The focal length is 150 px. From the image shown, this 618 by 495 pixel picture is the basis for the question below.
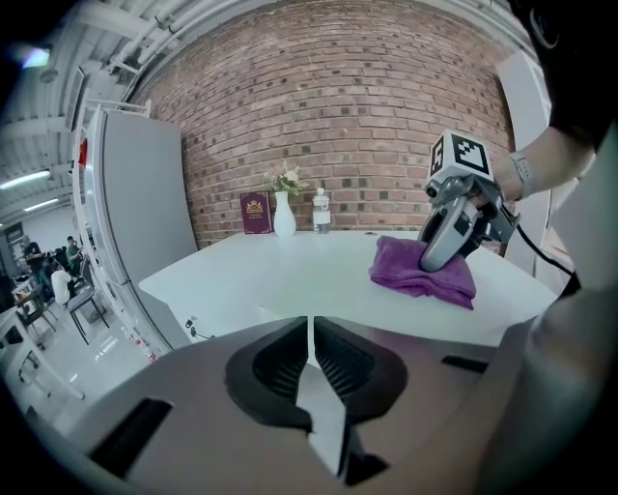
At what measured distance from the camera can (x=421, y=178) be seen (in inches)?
22.52

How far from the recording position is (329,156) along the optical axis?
24.52 inches

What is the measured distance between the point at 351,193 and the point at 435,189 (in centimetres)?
52.7

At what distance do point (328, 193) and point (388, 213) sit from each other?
0.313m

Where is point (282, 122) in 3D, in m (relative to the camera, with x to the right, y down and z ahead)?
(-0.131, -0.613, 0.595)

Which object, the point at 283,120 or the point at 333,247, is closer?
the point at 333,247

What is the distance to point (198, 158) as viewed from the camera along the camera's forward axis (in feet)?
2.373

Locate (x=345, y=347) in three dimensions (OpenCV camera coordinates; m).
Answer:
(0.020, 0.056, 0.069)

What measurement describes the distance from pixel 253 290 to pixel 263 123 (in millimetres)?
802

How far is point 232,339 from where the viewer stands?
6.5 cm

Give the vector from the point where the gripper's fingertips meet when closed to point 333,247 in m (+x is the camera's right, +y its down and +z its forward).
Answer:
(0.079, -0.048, 0.398)

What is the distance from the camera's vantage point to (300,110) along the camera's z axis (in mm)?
562

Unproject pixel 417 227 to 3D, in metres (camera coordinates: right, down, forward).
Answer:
(0.566, -0.092, 0.656)

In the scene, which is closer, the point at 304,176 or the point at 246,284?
the point at 246,284

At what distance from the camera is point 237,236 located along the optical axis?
766mm

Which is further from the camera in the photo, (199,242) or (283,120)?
(199,242)

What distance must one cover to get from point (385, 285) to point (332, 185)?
0.601 meters

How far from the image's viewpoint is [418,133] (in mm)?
499

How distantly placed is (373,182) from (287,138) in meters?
0.469

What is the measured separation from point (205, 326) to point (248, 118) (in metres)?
0.953

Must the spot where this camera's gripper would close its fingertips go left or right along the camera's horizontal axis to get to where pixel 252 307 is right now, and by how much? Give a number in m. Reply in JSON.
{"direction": "left", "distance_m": 0.111}

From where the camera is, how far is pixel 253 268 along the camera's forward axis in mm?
394

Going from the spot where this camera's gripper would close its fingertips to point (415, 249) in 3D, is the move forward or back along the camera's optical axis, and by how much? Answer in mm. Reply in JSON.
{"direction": "forward", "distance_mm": 55}

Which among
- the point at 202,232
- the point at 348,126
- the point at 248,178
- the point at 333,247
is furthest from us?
the point at 202,232

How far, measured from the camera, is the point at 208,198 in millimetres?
808

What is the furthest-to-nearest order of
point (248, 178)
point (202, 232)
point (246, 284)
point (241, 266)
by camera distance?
point (202, 232) > point (248, 178) > point (241, 266) > point (246, 284)

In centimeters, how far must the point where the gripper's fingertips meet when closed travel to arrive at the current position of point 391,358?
6.7
